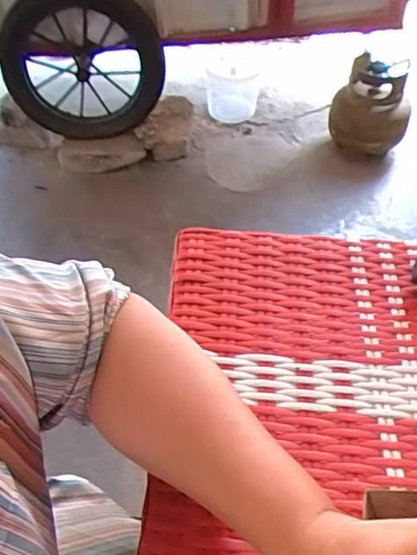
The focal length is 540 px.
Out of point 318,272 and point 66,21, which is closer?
point 318,272

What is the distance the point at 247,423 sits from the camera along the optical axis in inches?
12.47

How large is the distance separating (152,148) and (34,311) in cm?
144.9

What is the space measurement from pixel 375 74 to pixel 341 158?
27.5 cm

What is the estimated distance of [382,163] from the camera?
5.958ft

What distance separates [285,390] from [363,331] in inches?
3.60

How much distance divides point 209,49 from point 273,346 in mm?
1898

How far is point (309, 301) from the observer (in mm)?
480

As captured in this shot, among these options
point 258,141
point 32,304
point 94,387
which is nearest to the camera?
point 32,304

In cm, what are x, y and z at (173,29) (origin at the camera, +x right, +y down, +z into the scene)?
(-10.2, -71.9, 159.4)

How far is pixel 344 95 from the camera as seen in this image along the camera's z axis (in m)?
1.694

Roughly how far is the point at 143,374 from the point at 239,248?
0.208m

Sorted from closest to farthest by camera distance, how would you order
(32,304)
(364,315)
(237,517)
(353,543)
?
1. (353,543)
2. (237,517)
3. (32,304)
4. (364,315)

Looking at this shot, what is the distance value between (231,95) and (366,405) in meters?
1.650

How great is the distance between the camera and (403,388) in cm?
42.7

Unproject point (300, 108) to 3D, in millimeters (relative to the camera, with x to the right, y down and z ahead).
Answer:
(324, -594, 1933)

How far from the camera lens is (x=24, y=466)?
34.8 cm

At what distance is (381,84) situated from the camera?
1643mm

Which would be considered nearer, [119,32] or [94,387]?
[94,387]

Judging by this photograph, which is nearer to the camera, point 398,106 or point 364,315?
point 364,315

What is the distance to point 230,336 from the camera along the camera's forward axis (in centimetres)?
45.3

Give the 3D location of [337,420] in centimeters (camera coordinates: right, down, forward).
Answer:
(9.7, 10.7, 40.7)

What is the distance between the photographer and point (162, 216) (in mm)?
1640
